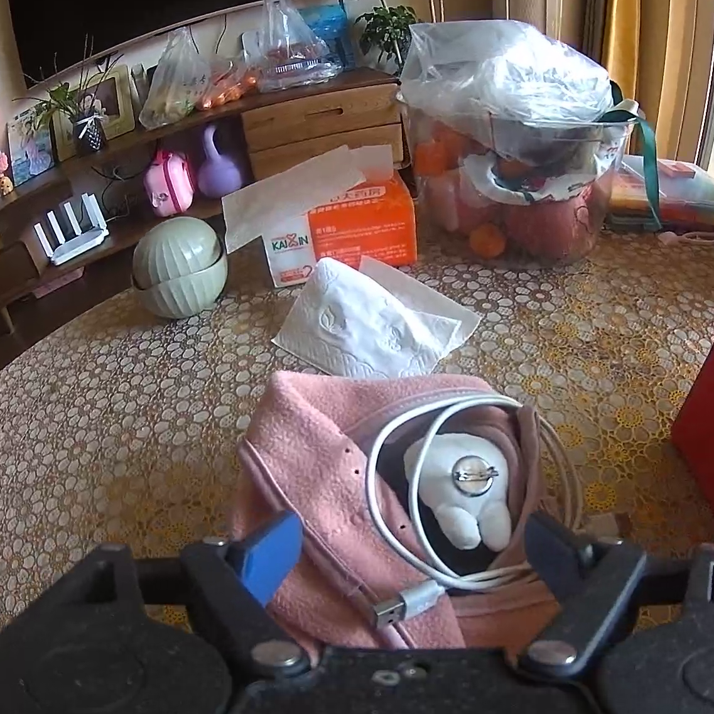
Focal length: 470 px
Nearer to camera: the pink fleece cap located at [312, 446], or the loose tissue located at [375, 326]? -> the pink fleece cap
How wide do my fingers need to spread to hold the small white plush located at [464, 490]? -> 3.7 cm
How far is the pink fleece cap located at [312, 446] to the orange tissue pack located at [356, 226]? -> 22.5 cm
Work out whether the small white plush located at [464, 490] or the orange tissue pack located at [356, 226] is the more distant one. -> the orange tissue pack
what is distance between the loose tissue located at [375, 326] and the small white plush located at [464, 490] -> 16.8 cm
